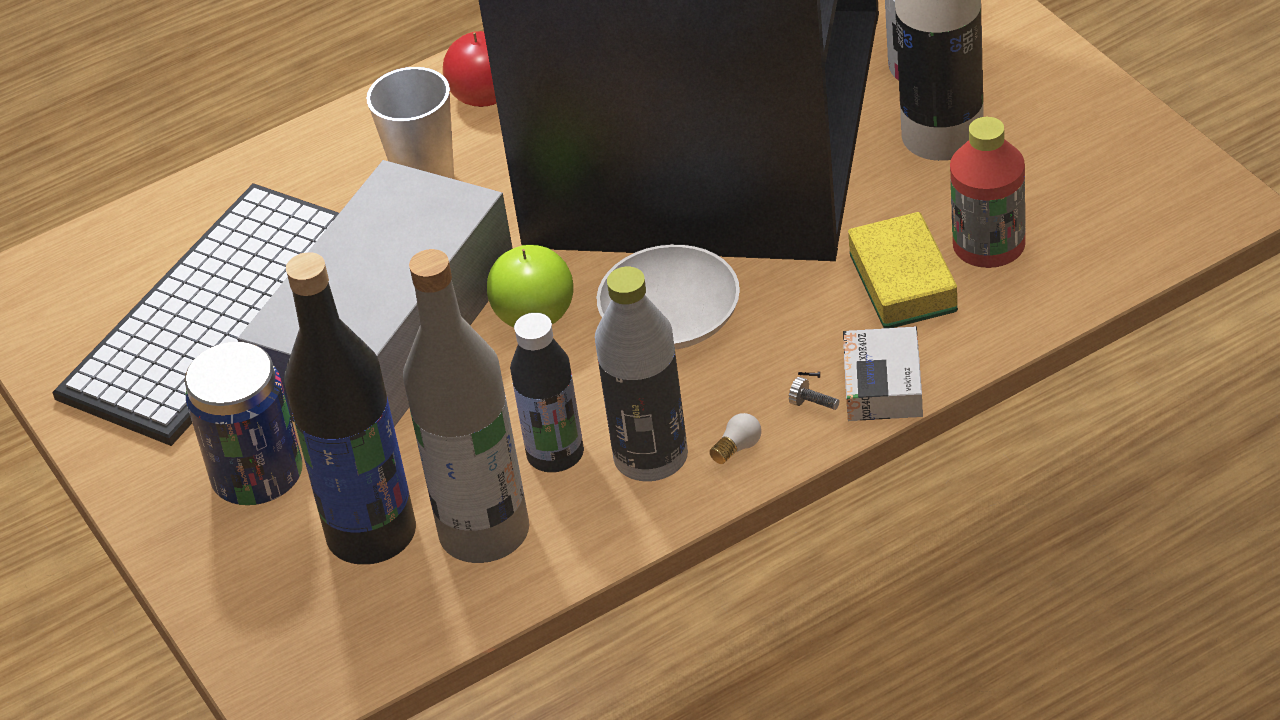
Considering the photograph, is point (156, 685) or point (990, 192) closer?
point (990, 192)

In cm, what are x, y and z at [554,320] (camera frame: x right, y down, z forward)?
(-7.5, -3.4, 255.3)

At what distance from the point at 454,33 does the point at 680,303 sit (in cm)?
151.1

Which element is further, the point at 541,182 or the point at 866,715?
the point at 866,715

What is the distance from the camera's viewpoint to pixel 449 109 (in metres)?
2.659

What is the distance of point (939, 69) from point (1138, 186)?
21.0 cm

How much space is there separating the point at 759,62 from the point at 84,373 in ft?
2.147

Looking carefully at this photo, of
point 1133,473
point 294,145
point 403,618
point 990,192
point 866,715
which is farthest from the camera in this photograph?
point 1133,473

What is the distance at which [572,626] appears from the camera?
2.362 metres

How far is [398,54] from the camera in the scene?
156.87 inches

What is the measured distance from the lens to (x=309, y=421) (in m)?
2.288

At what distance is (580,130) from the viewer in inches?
99.98

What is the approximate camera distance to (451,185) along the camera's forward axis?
258.9 cm

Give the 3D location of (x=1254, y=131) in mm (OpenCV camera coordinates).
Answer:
(776, -289, 3700)

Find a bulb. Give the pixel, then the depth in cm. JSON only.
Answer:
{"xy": [736, 437], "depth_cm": 242.9}

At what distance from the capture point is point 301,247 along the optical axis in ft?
8.724

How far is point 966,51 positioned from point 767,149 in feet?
0.715

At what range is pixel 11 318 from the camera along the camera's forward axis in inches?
104.56

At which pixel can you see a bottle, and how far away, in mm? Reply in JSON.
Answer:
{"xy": [345, 426], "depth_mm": 2287}
